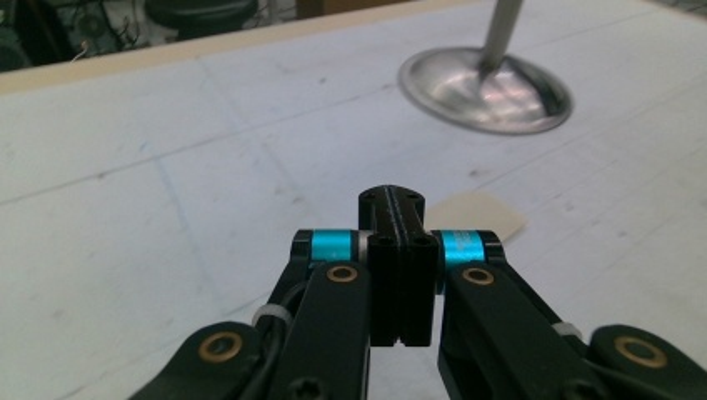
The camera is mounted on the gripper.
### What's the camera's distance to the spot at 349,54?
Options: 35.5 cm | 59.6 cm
35.5 cm

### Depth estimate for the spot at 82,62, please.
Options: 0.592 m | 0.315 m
0.315 m

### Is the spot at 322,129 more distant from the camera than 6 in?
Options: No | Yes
Yes

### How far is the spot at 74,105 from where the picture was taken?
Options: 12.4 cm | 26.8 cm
26.8 cm

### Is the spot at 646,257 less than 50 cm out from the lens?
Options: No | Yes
Yes

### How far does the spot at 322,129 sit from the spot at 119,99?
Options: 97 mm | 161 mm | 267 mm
161 mm

